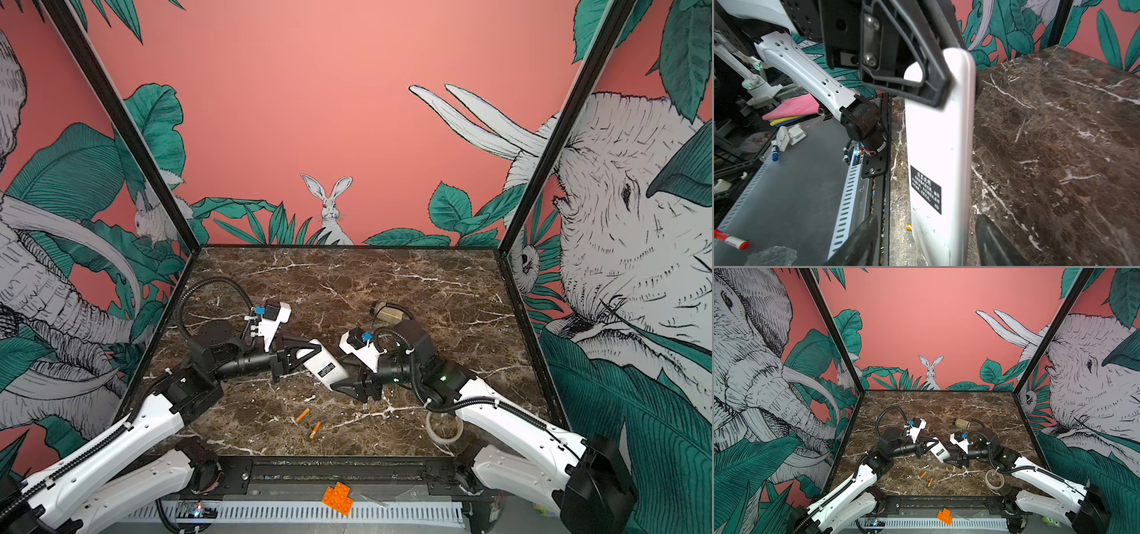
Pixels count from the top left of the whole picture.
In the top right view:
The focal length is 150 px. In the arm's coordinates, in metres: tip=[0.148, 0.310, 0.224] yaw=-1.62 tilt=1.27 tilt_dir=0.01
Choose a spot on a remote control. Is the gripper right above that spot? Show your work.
Remote control: at (940, 138)
Where the gripper would land: (926, 228)
Offset right in the image ≈ 0.019 m
Offset up in the image ≈ 0.024 m
Image right, in the arm's axes = (cos(yaw), sin(yaw)) = (cos(-1.62), sin(-1.62)) = (-0.049, -0.999)
Image up, in the arm's axes = (-sin(yaw), cos(yaw)) = (0.999, -0.049)
Move = offset right * image right + offset up * image up = 0.019 * (-0.049, -0.999) + 0.024 * (0.999, -0.049) = (0.023, -0.020) m
Target = tip + move = (0.148, 0.310) + (0.023, -0.020) = (0.171, 0.290) m
Length of the move = sqrt(0.023^2 + (-0.020)^2) = 0.030 m
Lined up (within 0.02 m)? 0.030 >= 0.02, so no
